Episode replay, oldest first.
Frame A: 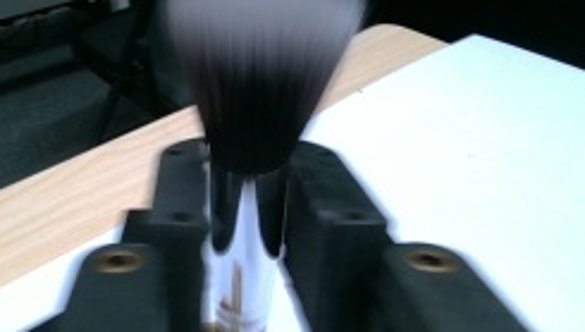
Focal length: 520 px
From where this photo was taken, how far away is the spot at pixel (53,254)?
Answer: 29.4 cm
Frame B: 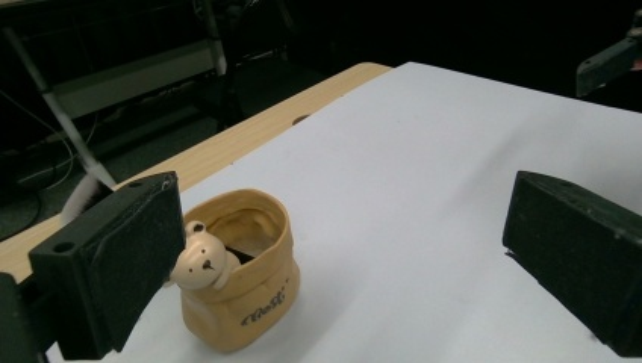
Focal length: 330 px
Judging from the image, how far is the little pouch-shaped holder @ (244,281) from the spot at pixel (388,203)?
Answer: 17.9 cm
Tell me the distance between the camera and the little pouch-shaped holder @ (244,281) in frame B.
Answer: 18.5 cm
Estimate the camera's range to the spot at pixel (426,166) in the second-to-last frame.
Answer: 38.0 cm
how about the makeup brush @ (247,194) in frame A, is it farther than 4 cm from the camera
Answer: yep
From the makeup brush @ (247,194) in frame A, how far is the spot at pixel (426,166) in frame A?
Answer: 30.2 cm
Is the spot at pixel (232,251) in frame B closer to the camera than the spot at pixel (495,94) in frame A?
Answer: yep
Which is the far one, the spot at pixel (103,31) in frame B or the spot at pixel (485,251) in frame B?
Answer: the spot at pixel (103,31) in frame B
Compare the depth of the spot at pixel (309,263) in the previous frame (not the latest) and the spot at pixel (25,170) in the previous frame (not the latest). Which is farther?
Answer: the spot at pixel (25,170) in the previous frame (not the latest)
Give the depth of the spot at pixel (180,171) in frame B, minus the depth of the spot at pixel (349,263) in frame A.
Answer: 32.2 cm
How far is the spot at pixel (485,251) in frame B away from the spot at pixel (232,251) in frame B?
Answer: 20.4 cm
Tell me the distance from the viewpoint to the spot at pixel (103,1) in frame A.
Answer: 202.2 cm
